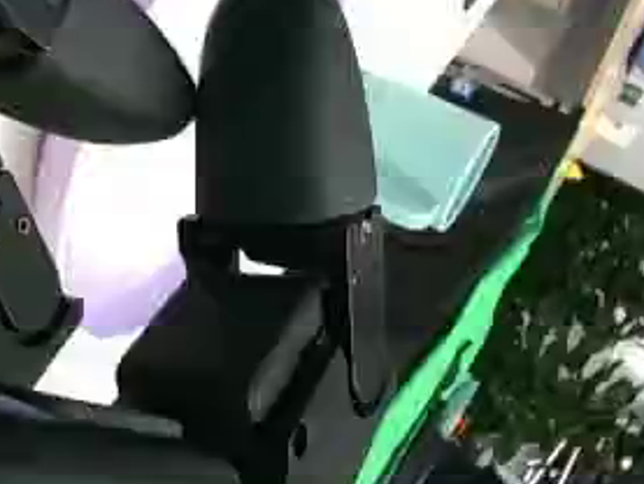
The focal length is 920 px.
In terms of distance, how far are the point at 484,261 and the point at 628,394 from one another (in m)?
3.510

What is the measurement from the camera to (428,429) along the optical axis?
1.471 m

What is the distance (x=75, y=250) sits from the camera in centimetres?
33.7

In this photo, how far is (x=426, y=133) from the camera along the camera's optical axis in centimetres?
57.1

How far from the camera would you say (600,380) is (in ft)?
14.240

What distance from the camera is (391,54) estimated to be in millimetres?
639

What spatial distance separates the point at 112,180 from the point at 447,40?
48.7cm

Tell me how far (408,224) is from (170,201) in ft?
0.682

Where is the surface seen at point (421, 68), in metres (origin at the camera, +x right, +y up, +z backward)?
(0.079, 0.138, -0.739)

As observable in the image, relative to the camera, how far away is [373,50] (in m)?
0.591

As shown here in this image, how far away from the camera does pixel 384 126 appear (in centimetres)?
57.4

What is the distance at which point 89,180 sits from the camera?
1.090ft

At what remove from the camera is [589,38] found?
7.136 ft

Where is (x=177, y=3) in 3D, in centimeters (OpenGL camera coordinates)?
(-5.1, 8.4, -31.9)

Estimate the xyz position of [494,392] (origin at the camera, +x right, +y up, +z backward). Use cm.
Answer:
(81.3, -71.8, -440.1)
